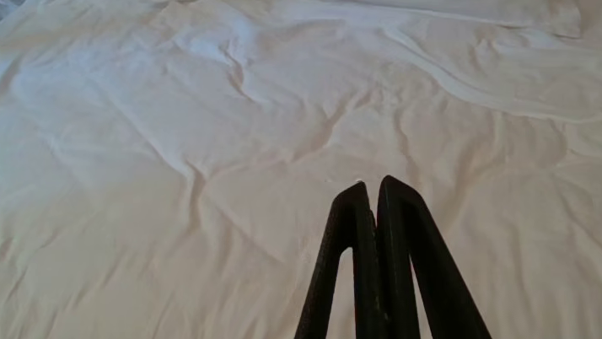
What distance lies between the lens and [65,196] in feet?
2.11

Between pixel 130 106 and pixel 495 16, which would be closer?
pixel 130 106

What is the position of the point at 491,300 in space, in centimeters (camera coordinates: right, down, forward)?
(17.5, 11.9, 47.8)

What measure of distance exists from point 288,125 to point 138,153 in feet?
0.64

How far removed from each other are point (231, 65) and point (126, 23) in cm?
26.8

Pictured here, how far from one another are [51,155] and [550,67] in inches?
27.84

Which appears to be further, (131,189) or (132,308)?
(131,189)

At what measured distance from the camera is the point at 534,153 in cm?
64.7

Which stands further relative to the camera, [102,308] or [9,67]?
[9,67]

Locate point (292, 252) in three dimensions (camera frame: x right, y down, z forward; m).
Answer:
(-0.007, 0.084, 0.543)

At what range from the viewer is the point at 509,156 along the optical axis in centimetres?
64.5

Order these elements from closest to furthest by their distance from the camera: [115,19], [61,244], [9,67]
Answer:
[61,244]
[9,67]
[115,19]

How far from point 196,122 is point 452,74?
37.8 cm

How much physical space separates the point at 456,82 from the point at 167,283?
50.5 cm

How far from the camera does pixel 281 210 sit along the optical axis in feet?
1.95

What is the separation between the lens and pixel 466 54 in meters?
0.85

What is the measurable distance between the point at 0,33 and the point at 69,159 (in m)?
0.48

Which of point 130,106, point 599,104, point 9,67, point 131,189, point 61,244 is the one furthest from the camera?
point 9,67

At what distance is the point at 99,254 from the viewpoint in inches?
22.17

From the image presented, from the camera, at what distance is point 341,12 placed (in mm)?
990

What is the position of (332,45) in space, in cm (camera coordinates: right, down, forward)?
(5.4, -20.1, 90.4)

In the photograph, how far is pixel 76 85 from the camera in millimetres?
848

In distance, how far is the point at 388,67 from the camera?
2.757 ft
